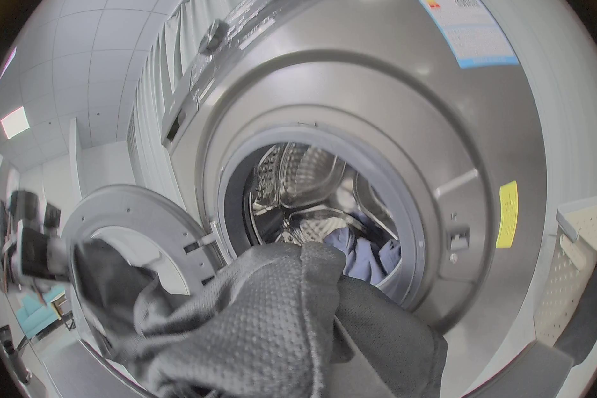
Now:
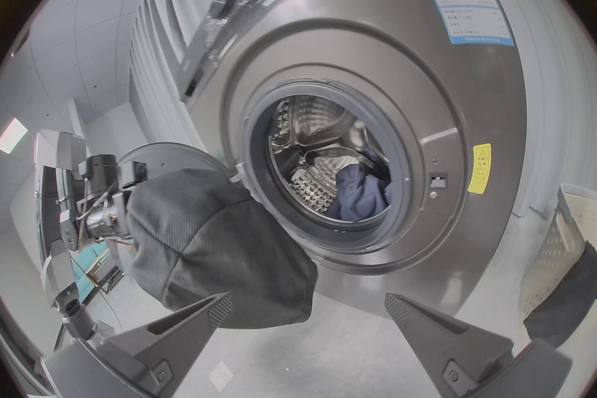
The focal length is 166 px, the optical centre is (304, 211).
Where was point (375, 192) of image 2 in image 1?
[369, 258]
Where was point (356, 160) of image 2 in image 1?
[344, 223]
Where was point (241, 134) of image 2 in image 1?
[216, 188]
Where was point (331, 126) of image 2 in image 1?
[317, 186]
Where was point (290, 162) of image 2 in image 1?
[273, 225]
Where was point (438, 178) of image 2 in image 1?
[458, 237]
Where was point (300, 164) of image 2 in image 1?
[284, 227]
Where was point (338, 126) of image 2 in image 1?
[324, 186]
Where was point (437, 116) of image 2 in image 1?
[452, 158]
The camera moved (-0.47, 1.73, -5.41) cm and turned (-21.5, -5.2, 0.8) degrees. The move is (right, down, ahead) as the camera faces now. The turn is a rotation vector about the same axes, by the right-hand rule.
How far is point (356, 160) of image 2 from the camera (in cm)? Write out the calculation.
In image 1: (344, 223)
Lens distortion: small
Corrected for the turn = (344, 223) rotated by (21.5, 5.2, -0.8) degrees = (363, 158)
Shift in x = 363 - 356 = 7 px, too small to triangulate
Depth by eye ≈ 49.4 cm
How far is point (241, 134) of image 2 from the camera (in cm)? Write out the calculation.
In image 1: (216, 188)
Lens distortion: too large to triangulate
Depth by eye ≈ 30.8 cm
